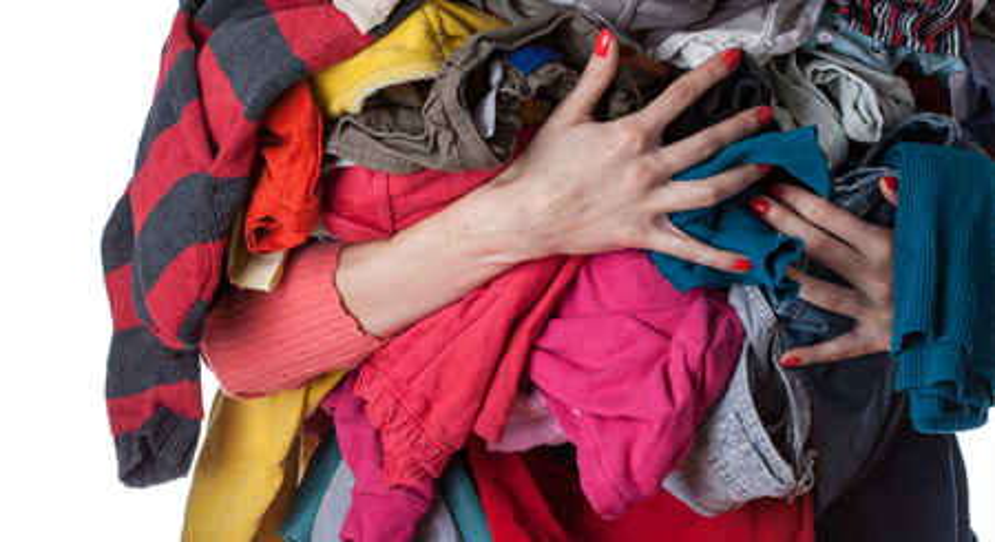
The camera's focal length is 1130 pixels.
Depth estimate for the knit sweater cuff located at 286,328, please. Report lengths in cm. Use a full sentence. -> Along the camera's viewing axis, the knit sweater cuff located at 286,328 is 78.7 cm out.
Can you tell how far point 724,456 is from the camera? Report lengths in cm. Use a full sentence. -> The camera's distance to point 724,456 comes out to 72.7 cm.
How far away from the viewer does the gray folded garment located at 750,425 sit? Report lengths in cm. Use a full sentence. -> The gray folded garment located at 750,425 lies at roughly 71.0 cm from the camera.
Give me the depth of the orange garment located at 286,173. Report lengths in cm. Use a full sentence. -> Looking through the camera, the orange garment located at 286,173 is about 70.6 cm away.
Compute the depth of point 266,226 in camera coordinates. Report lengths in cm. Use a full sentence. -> In camera coordinates, point 266,226 has a depth of 72.3 cm.
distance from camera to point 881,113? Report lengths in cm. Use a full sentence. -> The camera's distance to point 881,113 comes out to 73.7 cm.
